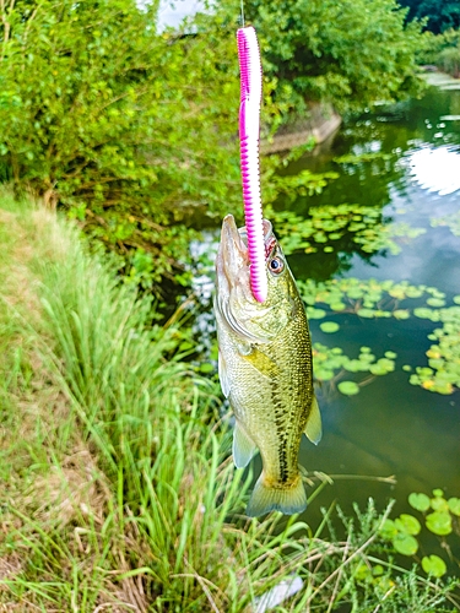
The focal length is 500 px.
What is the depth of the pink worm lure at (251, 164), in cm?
49.2
